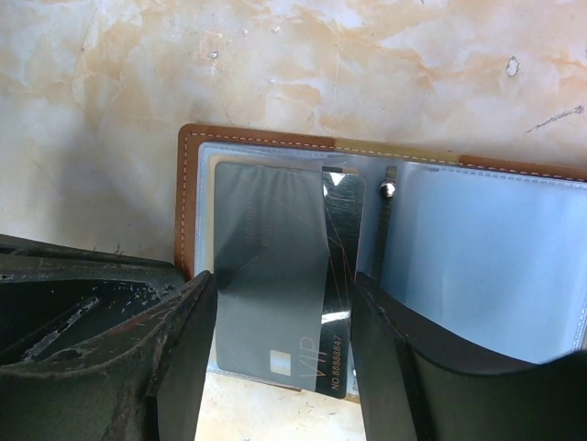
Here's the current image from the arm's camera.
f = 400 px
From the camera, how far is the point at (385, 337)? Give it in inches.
About 3.6 inches.
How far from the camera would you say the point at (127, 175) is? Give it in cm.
About 16.3 centimeters.
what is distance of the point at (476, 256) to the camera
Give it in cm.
About 12.6 centimeters.
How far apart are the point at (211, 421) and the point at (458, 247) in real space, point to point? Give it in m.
About 0.135 meters.
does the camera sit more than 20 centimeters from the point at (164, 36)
No.
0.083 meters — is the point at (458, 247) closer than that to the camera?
No.
